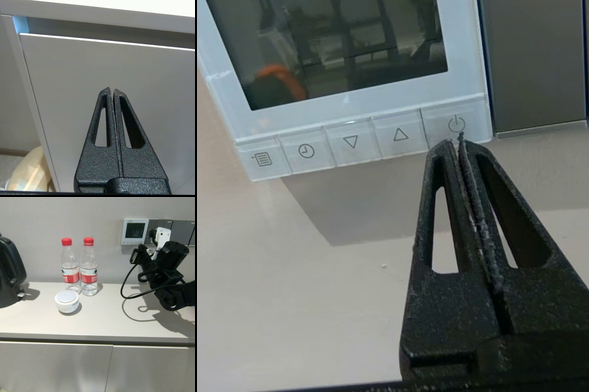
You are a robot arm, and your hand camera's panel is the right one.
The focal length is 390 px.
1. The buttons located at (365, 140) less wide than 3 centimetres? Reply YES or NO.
YES
